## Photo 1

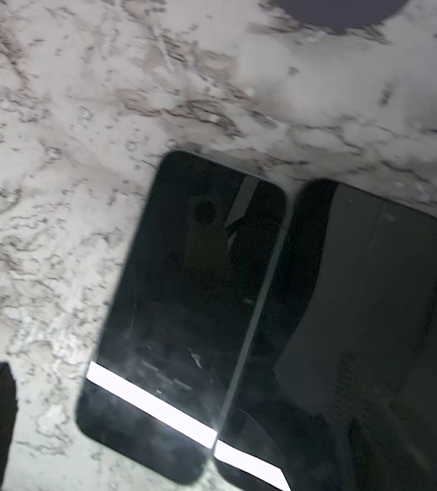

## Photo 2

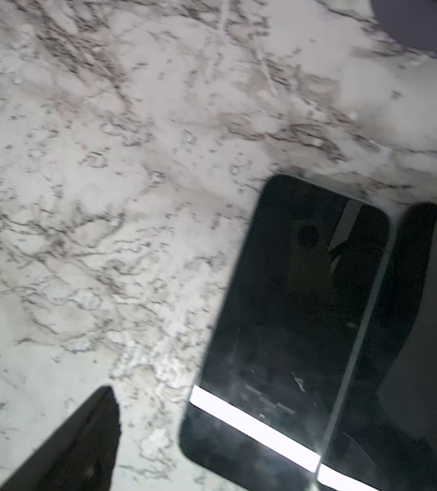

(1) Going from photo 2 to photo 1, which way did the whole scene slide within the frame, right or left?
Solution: left
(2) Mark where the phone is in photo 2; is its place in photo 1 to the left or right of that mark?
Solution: left
